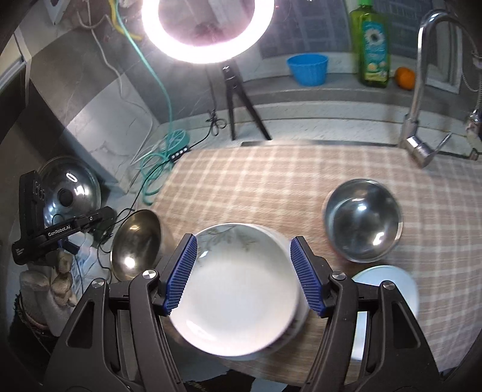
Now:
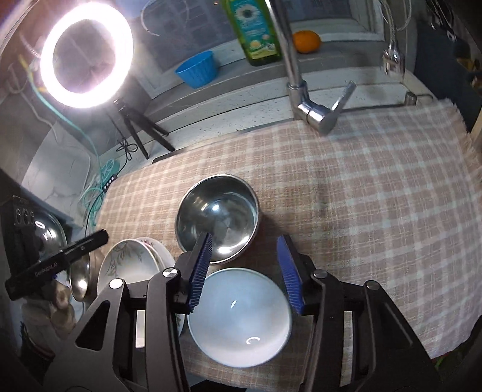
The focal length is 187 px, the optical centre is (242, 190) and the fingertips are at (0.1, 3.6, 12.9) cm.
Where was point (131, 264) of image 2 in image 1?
[229, 252]
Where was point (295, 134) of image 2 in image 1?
[401, 160]
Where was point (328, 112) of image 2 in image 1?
[430, 150]
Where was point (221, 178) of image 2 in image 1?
[375, 183]
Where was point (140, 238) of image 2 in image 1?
[252, 225]
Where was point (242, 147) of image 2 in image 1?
[357, 158]
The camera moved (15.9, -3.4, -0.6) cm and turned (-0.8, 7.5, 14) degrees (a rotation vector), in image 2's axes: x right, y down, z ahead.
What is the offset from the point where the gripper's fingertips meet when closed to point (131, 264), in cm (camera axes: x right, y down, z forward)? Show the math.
Match in image 1: (229, 252)
Lens distortion: too large to triangulate
Depth by eye ≈ 26.2 cm
Right of the camera ≈ -19.1 cm
Down from the camera ≈ 12.8 cm
From the fingertips = (right, down, depth) - fingertips = (-19.1, 12.8, 26.2) - (0.1, 3.6, 12.9) = (-19.2, 9.2, 13.3) cm
Would the fingertips close on that exact spot? no
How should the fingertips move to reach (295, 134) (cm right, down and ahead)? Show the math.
Match in image 1: (401, 160)
Lens distortion: too large to triangulate
Depth by eye ≈ 29.8 cm
Right of the camera ≈ 9.1 cm
Down from the camera ≈ -9.6 cm
From the fingertips = (right, down, depth) - fingertips = (9.1, -9.6, 29.8) - (0.1, 3.6, 12.9) = (9.0, -13.2, 16.9) cm
Would the fingertips close on that exact spot? no
